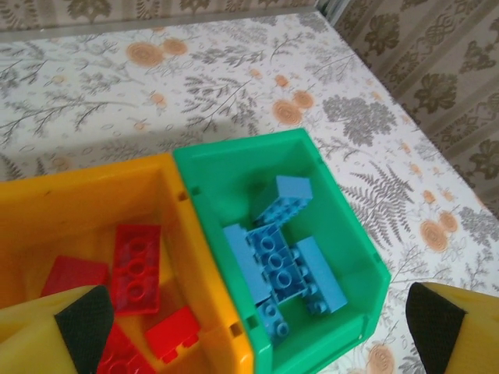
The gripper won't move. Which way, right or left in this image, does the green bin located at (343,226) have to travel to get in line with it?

Left

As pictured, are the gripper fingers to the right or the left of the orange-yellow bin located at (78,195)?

Right

